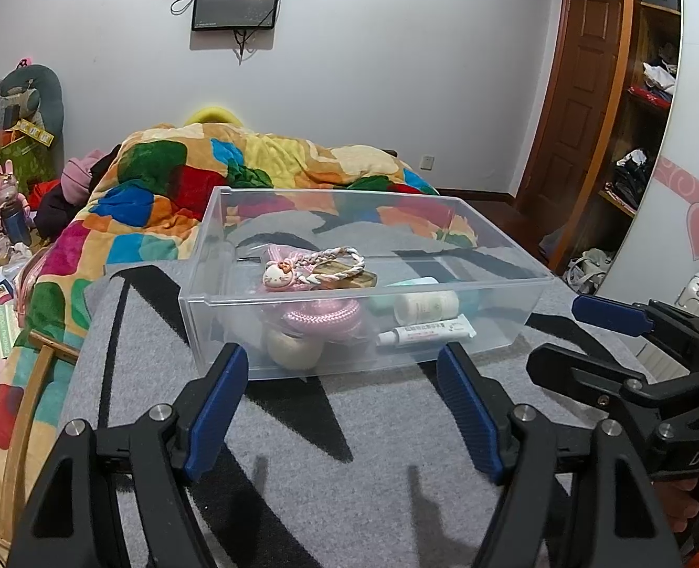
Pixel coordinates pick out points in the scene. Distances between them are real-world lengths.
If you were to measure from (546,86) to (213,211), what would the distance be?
2.58 m

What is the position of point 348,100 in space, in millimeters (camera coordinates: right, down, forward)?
(-1, -998, 1559)

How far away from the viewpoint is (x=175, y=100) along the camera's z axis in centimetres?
123.8

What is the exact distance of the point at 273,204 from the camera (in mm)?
278

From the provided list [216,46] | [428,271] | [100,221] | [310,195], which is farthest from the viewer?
[216,46]

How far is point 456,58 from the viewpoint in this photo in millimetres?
1529

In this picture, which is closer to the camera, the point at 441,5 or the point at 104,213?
the point at 104,213

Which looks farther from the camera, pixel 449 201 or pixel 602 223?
pixel 602 223

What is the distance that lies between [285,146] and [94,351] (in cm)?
75.3

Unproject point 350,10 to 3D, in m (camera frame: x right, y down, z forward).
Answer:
(0.012, -1.387, 1.207)

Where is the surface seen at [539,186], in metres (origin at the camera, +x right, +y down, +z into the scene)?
(1.434, -0.712, 2.035)

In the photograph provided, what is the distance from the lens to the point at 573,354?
0.341ft

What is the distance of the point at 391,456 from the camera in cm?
16.7

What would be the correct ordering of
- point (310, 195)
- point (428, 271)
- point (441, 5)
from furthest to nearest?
point (441, 5) → point (428, 271) → point (310, 195)

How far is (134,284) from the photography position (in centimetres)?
24.9

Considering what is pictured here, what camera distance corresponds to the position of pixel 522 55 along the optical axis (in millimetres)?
1599

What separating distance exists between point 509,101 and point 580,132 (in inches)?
22.17

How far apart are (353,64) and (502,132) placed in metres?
1.24

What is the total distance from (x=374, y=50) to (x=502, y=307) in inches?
68.12

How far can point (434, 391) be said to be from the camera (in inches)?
8.25

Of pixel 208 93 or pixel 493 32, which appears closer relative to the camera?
pixel 208 93

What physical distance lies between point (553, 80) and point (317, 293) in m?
2.56

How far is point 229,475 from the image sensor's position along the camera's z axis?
14.2cm
